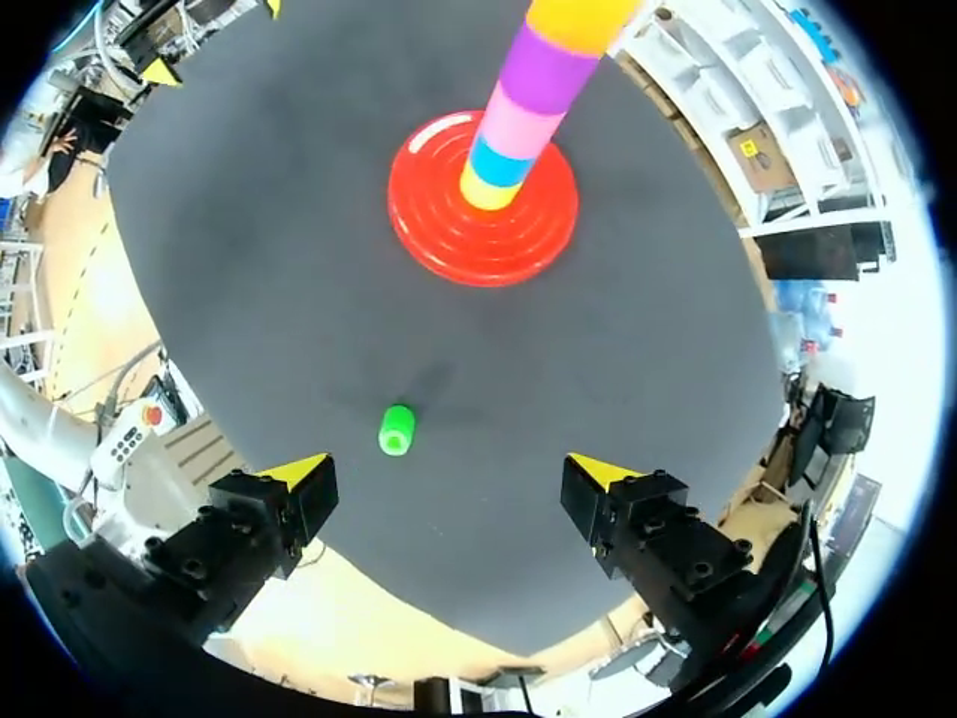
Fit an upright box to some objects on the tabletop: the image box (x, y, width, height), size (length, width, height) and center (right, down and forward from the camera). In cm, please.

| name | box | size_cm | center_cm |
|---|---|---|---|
| green cylinder | [378, 404, 38, 52] | [2.6, 2.5, 5.3] | [-6.5, 5.6, 25.1] |

